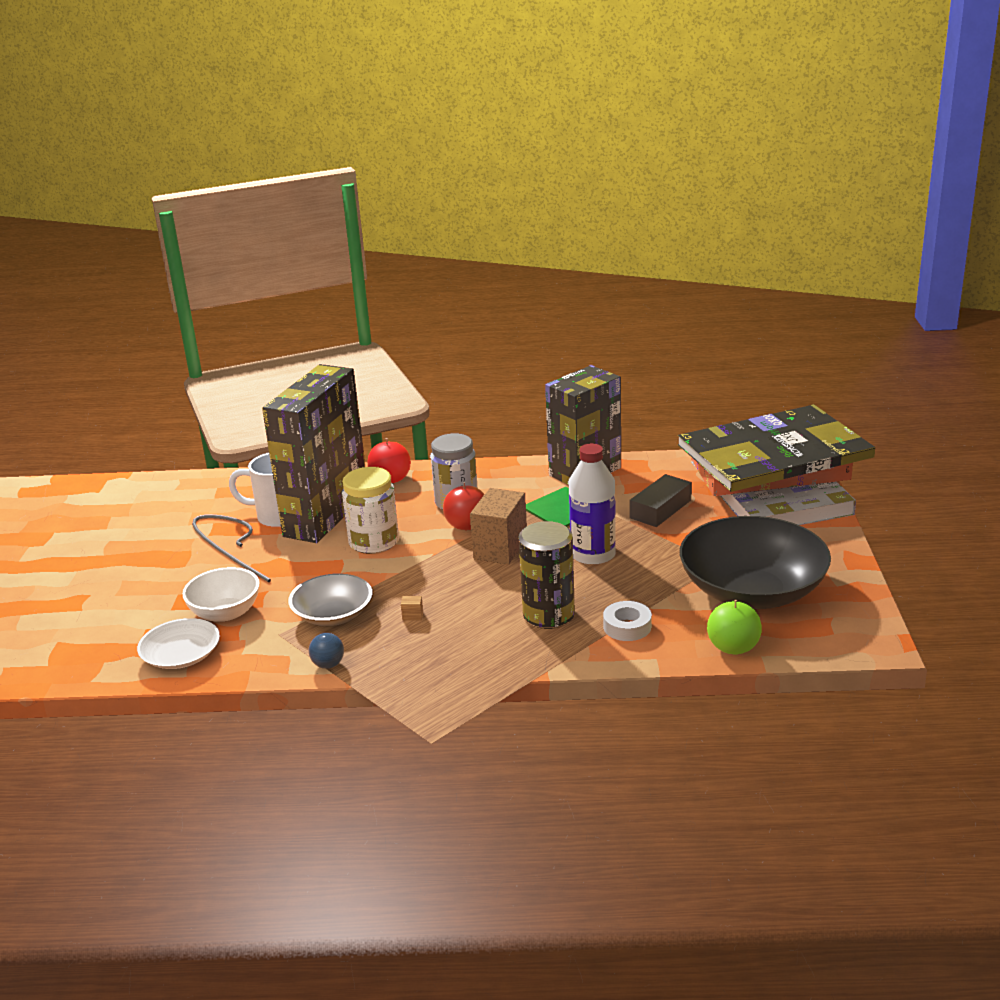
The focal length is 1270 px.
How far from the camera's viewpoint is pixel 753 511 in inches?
69.18

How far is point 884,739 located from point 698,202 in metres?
2.434

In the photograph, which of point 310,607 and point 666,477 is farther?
point 666,477

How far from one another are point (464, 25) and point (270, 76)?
0.835 metres

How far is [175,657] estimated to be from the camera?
1.564 meters

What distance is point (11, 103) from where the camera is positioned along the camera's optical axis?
525.9 cm

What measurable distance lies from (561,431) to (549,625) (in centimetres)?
39.2

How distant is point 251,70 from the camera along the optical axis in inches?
185.64

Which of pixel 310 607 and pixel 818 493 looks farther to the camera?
pixel 818 493

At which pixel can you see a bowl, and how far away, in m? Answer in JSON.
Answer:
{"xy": [330, 599], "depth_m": 1.657}

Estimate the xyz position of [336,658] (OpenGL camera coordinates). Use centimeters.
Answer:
(-19.6, -19.0, -151.4)

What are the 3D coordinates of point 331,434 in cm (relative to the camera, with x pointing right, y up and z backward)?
(-23.7, 9.2, -178.1)

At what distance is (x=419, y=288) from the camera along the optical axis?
14.698 feet

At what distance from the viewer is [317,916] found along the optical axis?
199.0 centimetres

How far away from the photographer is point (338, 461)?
1811 millimetres

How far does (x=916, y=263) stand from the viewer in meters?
4.048

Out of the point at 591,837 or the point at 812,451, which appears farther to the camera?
the point at 591,837

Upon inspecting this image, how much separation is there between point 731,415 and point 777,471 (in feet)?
5.711

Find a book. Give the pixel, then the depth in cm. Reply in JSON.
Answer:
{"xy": [774, 447], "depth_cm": 180.9}
